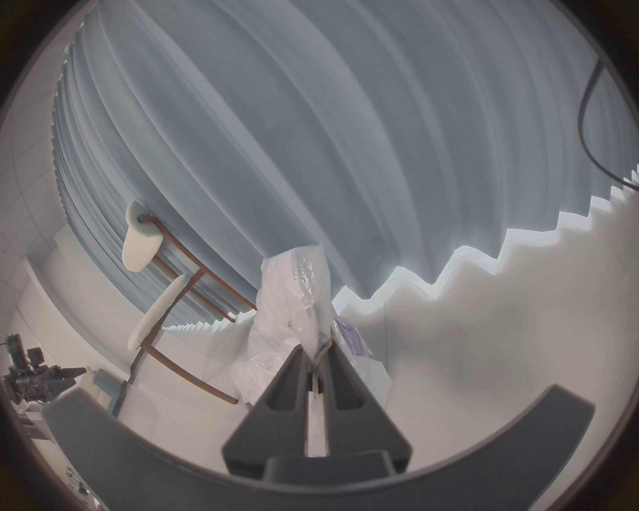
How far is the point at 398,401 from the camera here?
0.964 ft

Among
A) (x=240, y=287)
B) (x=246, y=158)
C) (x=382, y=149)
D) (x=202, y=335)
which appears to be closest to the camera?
(x=382, y=149)

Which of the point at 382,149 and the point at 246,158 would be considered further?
the point at 246,158

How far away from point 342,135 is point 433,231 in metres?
0.30

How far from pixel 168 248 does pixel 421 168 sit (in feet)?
3.43

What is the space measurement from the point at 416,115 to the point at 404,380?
0.58 meters

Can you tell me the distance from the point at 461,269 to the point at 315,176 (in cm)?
48.4

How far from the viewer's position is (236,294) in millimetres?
727

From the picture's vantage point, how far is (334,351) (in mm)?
72

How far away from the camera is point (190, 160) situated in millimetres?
329

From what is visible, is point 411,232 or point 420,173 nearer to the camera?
point 420,173

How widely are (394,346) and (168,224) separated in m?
0.88

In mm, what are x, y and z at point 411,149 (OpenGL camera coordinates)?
(176, 201, -275)

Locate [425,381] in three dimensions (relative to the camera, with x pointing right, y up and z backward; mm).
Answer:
(234, -278, -291)

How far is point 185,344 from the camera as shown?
3.916 ft

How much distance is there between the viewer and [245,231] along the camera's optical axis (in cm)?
42.9

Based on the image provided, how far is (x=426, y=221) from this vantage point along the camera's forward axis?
33.6 centimetres

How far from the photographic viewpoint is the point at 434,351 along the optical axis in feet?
1.08

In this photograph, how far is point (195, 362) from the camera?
0.90 m

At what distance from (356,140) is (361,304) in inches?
18.97

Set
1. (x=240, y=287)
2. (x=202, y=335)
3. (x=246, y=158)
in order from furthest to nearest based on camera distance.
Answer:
(x=202, y=335)
(x=240, y=287)
(x=246, y=158)

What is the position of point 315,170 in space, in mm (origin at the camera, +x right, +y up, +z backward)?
(-9, 183, -354)
